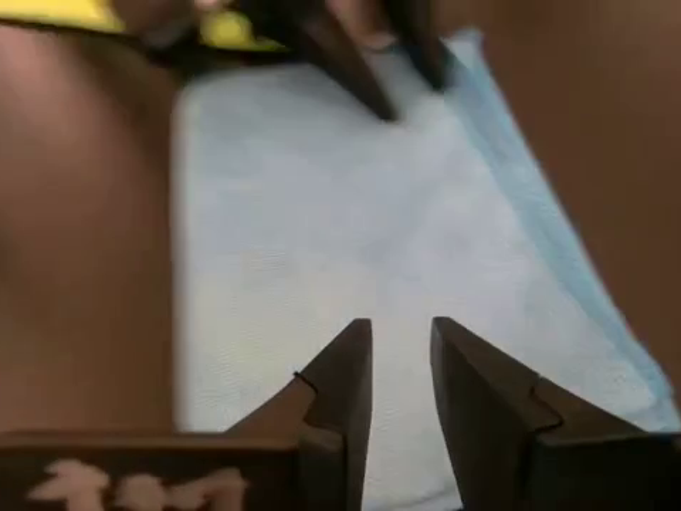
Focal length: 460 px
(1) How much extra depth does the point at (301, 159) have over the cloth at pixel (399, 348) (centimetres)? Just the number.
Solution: 5.3
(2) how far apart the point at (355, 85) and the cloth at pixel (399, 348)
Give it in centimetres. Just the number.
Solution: 11.5
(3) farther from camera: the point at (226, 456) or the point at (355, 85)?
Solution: point at (355, 85)
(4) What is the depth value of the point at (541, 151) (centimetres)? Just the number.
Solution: 18.9
